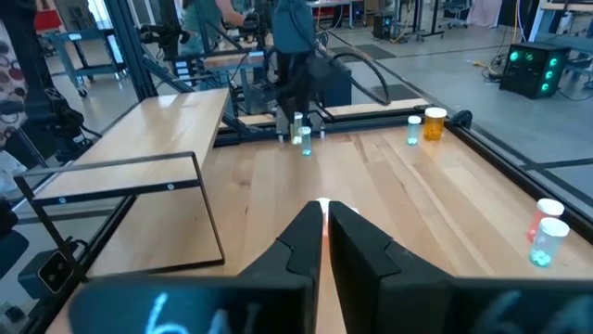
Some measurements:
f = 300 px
how far forward along the gripper's pointing direction is the white cap at (554, 227) relative to the finger tips
Report lengths in cm. A rough figure will do.
about 22 centimeters

Give me the in-plane correction for aiming the gripper at the white cap at (554, 227). Report lengths in cm. A rough figure will do.
right: 31 centimeters / down: 14 centimeters

